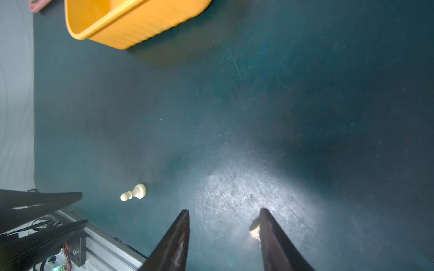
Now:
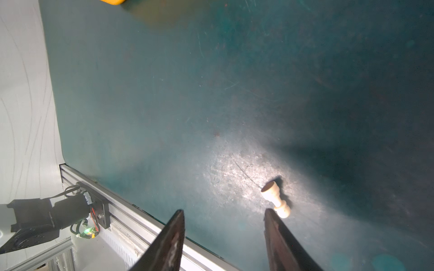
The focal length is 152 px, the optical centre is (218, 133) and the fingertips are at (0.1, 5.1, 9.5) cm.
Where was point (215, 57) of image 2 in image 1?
[211, 109]
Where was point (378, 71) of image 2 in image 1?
[333, 139]
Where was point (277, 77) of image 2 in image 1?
[262, 133]
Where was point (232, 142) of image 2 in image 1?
[224, 182]
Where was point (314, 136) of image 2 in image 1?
[291, 184]
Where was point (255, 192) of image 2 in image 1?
[244, 230]
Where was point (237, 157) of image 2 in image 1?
[228, 196]
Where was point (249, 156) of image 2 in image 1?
[239, 196]
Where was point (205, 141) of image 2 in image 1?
[199, 179]
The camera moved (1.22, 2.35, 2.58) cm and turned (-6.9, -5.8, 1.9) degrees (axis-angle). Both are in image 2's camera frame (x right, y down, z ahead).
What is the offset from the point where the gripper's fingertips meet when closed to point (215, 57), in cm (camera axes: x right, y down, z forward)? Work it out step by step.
In image 1: (211, 109)
Lens distortion: small, but non-square pixels can throw off triangulation
Estimated depth: about 16.2 cm
Right of the camera: about -0.3 cm
Down from the camera: about -7.6 cm
Offset = (right, down, depth) - fingertips = (-0.3, -7.6, 16.2) - (0.1, 5.1, 9.5) = (-0.4, -12.7, 6.7) cm
Between the fingers? no
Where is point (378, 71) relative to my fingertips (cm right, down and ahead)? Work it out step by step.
In image 1: (333, 139)
Lens distortion: small, but non-square pixels can throw off triangulation
Estimated depth: about 9.8 cm
Right of the camera: about 10.3 cm
Down from the camera: about -3.8 cm
Offset = (right, down, depth) - fingertips = (10.3, -3.8, 9.8) - (0.1, 5.1, 9.5) = (10.2, -8.9, 0.3) cm
Between the fingers? no
